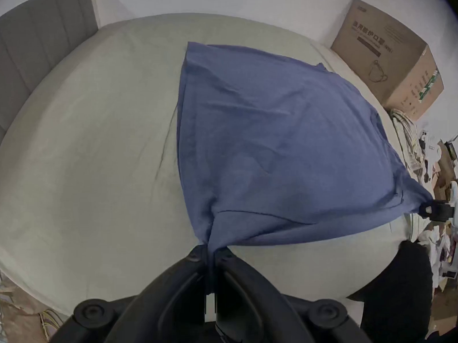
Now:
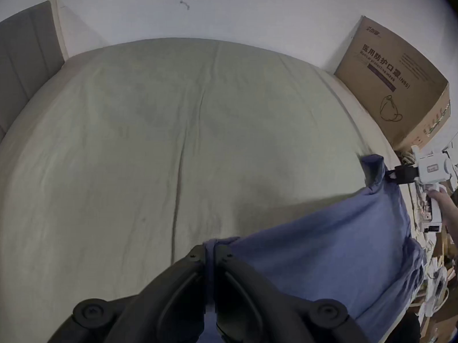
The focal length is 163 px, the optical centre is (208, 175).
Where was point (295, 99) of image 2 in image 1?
[278, 48]
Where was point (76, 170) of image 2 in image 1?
[129, 64]
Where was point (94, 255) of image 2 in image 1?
[137, 89]
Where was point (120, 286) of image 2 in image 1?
[150, 98]
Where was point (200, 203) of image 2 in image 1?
[205, 71]
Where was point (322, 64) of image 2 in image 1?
[318, 38]
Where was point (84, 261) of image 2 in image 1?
[129, 92]
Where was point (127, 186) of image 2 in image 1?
[163, 65]
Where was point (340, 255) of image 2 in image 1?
[303, 110]
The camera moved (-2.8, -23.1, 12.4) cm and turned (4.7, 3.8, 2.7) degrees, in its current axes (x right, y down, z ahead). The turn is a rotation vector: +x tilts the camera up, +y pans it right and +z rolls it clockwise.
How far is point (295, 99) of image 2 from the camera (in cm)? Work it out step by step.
Match in image 1: (278, 48)
Lens distortion: too large to triangulate
Depth by eye ~ 36.3 cm
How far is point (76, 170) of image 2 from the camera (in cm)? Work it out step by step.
Match in image 1: (129, 64)
Lens distortion: too large to triangulate
Depth by eye ~ 19.3 cm
